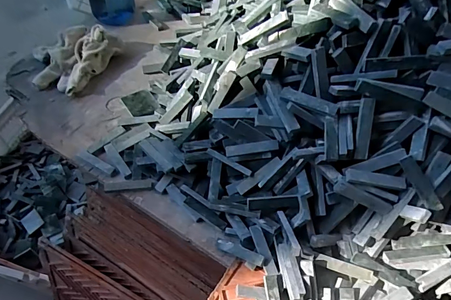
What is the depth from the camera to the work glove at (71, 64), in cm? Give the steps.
Edges: (37, 89), (104, 28)
Physical size parallel to the image plane ≈ 14.7 cm
Apparent size = √((104 - 37)² + (89 - 28)²) = 91 px
Focal length ≈ 340 px
Distance = focal length · physical size / apparent size = 340 · 14.7 / 91 = 54.9 cm
